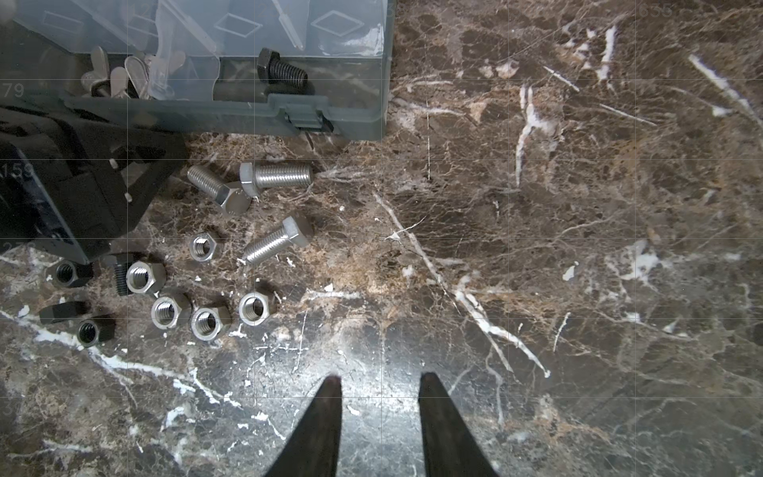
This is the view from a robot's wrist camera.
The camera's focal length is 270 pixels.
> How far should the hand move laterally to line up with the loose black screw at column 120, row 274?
Probably 20.9 centimetres left.
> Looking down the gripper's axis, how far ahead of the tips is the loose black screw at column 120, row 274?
11.5 centimetres in the pointing direction.
